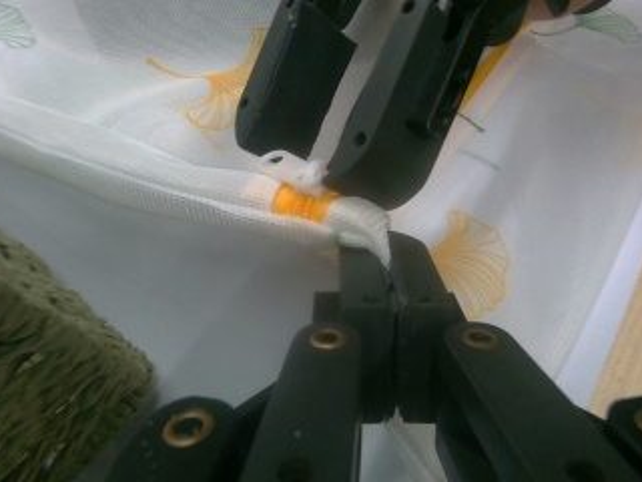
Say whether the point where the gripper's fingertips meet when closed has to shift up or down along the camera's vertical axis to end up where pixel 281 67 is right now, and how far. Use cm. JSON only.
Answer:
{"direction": "up", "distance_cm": 5.7}

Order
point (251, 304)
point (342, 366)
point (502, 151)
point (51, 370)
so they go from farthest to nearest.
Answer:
point (502, 151)
point (251, 304)
point (51, 370)
point (342, 366)

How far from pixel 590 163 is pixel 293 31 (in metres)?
0.139

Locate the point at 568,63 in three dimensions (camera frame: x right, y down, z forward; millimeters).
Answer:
(122, -88, 209)

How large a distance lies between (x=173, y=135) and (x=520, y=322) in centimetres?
14.6

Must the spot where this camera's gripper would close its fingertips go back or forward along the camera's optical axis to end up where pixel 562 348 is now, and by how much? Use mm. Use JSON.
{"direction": "forward", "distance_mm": 28}

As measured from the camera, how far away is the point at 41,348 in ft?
0.271

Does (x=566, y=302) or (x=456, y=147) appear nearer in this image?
(x=566, y=302)

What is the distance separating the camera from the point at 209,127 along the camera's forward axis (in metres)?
0.177

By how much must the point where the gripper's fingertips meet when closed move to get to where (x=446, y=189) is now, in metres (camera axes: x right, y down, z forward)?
(0.037, -0.028, 0.060)

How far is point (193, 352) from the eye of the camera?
142 mm

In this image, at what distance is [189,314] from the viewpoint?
0.487ft

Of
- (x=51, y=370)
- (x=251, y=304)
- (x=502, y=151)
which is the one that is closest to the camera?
(x=51, y=370)

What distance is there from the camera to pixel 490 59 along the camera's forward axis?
0.682 feet

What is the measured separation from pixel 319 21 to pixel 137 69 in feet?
0.344

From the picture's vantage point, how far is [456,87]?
10.0cm

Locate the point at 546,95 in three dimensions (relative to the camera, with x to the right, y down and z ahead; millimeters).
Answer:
(106, -68, 199)

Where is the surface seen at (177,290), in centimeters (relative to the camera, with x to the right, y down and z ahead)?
(-4.9, 1.7, 15.2)

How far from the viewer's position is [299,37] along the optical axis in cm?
12.5

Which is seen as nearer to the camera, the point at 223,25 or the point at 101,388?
the point at 101,388

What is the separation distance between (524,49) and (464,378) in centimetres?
20.6

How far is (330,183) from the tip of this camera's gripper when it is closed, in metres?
0.028

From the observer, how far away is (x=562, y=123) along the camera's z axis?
0.629 ft

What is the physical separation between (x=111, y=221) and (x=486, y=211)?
0.469ft

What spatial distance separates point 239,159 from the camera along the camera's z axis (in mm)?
172

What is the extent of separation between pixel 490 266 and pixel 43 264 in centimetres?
15.5

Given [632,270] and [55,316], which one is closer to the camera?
[55,316]
